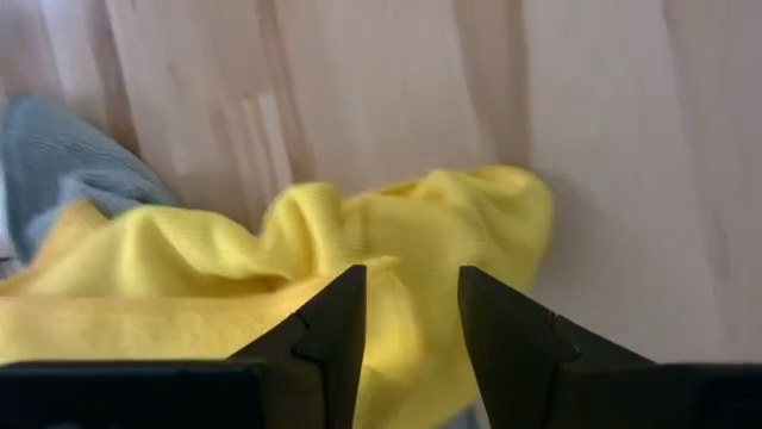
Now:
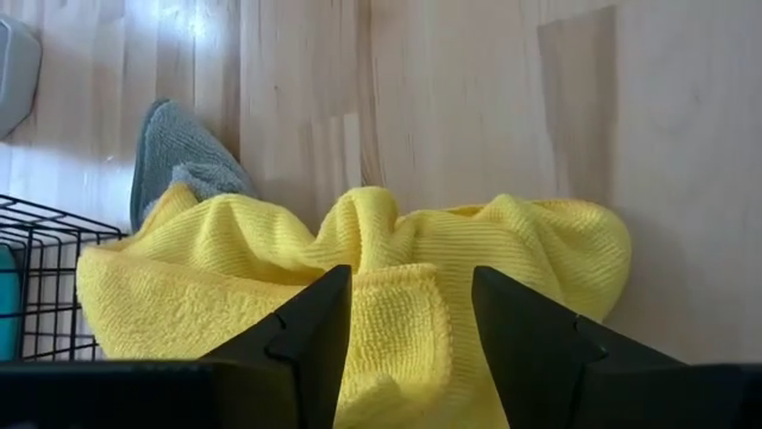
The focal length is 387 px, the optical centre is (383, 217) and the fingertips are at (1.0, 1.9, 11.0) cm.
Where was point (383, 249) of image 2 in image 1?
[338, 245]
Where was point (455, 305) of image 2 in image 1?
[415, 289]
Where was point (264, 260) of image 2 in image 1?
[210, 274]
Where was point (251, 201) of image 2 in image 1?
[179, 213]
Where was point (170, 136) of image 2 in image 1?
[45, 140]
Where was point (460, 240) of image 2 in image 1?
[409, 224]
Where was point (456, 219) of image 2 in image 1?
[401, 203]
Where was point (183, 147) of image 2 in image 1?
[66, 151]
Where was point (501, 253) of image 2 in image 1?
[450, 232]
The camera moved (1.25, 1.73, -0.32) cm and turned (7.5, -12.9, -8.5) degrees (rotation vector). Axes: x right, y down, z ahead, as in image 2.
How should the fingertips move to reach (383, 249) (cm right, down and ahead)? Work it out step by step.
Same point in image 1: (338, 245)
Lens distortion: small
Corrected for the turn = (338, 245) rotated by (-7.5, 12.9, 8.5) degrees = (418, 296)
Disparity in y = 296 - 249 = 47 px
Pixels from centre = 296 - 217 = 79 px
Depth = (focal length × move down - pixels from centre × move ahead) / disparity = (387 × 1.73 - 79 × (-0.32)) / 47 = (669.51 - (-25.28)) / 47 = 694.79 / 47 = 14.8 cm
Right of the camera = (x - centre x) × depth / focal length = (383 - 383) × 14.8 / 387 = 0.0 cm
Down from the camera = (y - centre y) × depth / focal length = (249 - 217) × 14.8 / 387 = 1.2 cm
Offset = (right, down, depth) - fingertips = (0.0, 1.2, 14.8) - (1.0, 1.9, 11.0) = (-1.0, -0.7, 3.8) cm
Would closing now pinch that exact spot? no
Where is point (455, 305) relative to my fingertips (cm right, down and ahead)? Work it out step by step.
Same point in image 1: (415, 289)
Lens distortion: small
Corrected for the turn = (415, 289) rotated by (-7.5, 12.9, 8.5) degrees = (492, 359)
Disparity in y = 359 - 305 = 54 px
Pixels from centre = 359 - 217 = 142 px
Depth = (focal length × move down - pixels from centre × move ahead) / disparity = (387 × 1.73 - 142 × (-0.32)) / 54 = (669.51 - (-45.44)) / 54 = 714.95 / 54 = 13.2 cm
Right of the camera = (x - centre x) × depth / focal length = (455 - 383) × 13.2 / 387 = 2.5 cm
Down from the camera = (y - centre y) × depth / focal length = (305 - 217) × 13.2 / 387 = 3.0 cm
Offset = (right, down, depth) - fingertips = (2.5, 3.0, 13.2) - (1.0, 1.9, 11.0) = (1.5, 1.1, 2.2) cm
Would closing now pinch that exact spot? no
